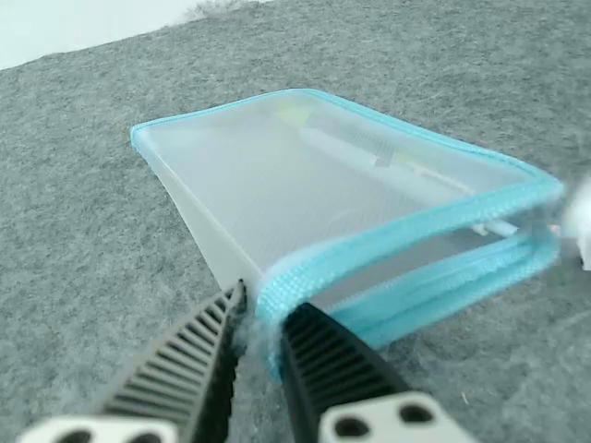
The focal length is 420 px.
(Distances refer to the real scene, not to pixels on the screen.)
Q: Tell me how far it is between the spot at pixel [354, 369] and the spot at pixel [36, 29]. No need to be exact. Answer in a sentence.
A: Going straight from the spot at pixel [354, 369] to the spot at pixel [36, 29] covers 44 centimeters.
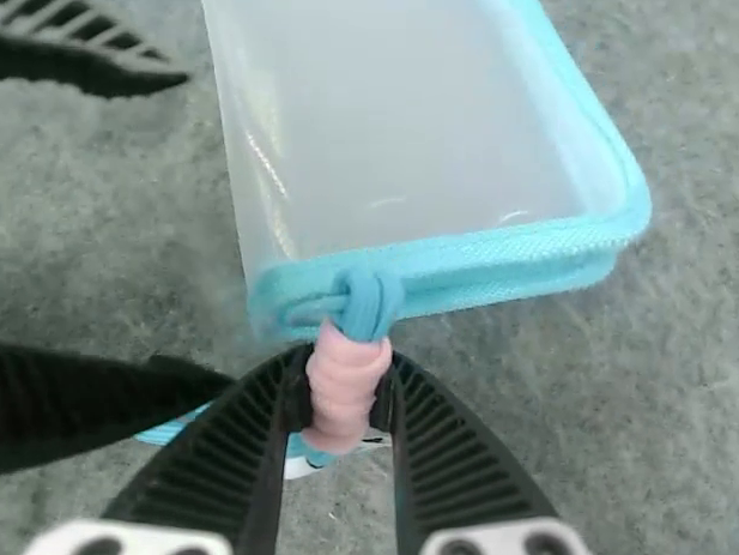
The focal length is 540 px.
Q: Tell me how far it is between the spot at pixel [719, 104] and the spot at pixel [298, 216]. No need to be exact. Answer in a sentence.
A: Going straight from the spot at pixel [719, 104] to the spot at pixel [298, 216] covers 21 centimeters.
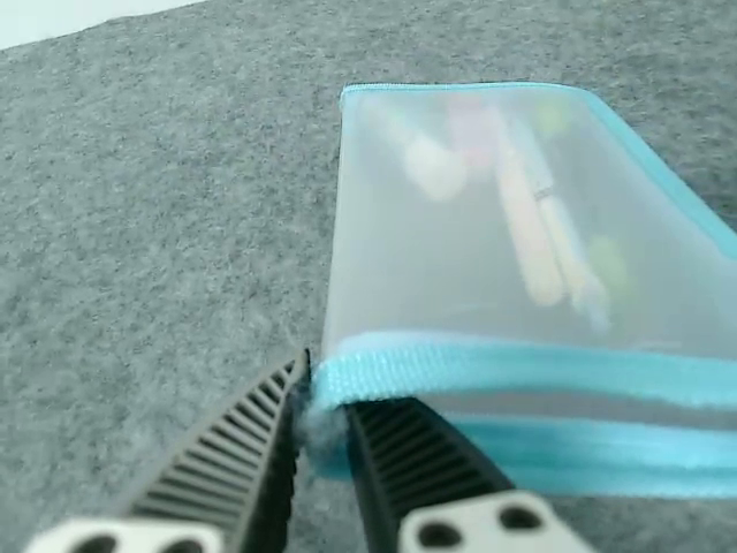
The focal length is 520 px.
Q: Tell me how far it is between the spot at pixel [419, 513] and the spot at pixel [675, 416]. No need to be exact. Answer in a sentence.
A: Going straight from the spot at pixel [419, 513] to the spot at pixel [675, 416] covers 12 centimeters.
